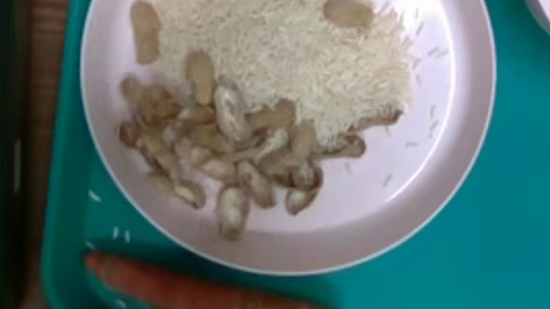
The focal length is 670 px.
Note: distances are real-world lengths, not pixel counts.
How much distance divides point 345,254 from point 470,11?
0.426ft

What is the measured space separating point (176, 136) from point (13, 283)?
9.8 cm

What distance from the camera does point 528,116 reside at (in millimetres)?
327

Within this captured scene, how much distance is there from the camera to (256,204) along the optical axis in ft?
1.07

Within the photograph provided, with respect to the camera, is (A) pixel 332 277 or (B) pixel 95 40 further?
(A) pixel 332 277

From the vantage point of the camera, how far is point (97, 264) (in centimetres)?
32.6

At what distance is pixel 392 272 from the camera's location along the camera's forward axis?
0.34 meters

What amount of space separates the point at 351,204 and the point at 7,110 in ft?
0.52

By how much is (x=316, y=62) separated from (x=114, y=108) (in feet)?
0.30

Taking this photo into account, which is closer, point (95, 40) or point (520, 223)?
point (95, 40)

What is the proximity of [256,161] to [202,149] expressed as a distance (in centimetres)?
2.5

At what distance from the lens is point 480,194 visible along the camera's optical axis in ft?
1.09

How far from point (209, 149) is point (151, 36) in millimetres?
57

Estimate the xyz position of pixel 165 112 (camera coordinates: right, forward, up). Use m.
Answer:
(-0.048, 0.315, 0.019)

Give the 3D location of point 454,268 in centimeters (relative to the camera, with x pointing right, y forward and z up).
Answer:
(9.2, 33.7, -5.9)

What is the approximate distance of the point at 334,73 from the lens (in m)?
0.31

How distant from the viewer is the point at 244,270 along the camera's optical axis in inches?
13.26

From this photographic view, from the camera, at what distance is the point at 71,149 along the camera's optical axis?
320mm

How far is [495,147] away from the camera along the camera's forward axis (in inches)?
12.95

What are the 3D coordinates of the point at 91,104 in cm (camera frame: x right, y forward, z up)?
(-7.8, 30.9, 2.3)
